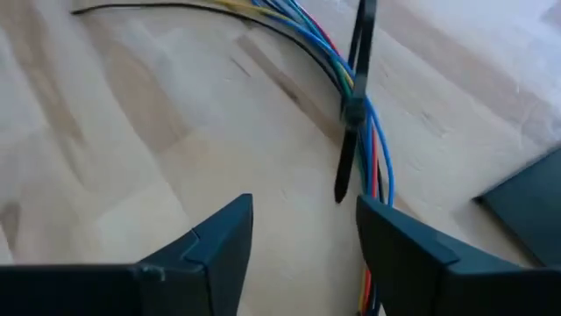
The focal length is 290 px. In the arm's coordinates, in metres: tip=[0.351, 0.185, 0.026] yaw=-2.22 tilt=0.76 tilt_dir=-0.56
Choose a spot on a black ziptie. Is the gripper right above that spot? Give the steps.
Black ziptie: pixel (351, 115)
Going straight down, the gripper lands at: (309, 224)
Error right in the image ≈ 0.025 m
Error up in the image ≈ 0.061 m
Image right, in the arm's axes = (cos(yaw), sin(yaw)) = (cos(-2.22), sin(-2.22)) = (-0.605, -0.797)
Image up, in the arm's axes = (-sin(yaw), cos(yaw)) = (0.797, -0.605)
Move = error right × image right + error up × image up = 0.025 × (-0.605, -0.797) + 0.061 × (0.797, -0.605) = (0.033, -0.057) m
Goal = tip + move = (0.351, 0.185) + (0.033, -0.057) = (0.384, 0.128) m
Distance to move = √(0.033² + (-0.057)²) = 0.066 m
Lined up (within 0.02 m)? 0.066 ≥ 0.02, so no
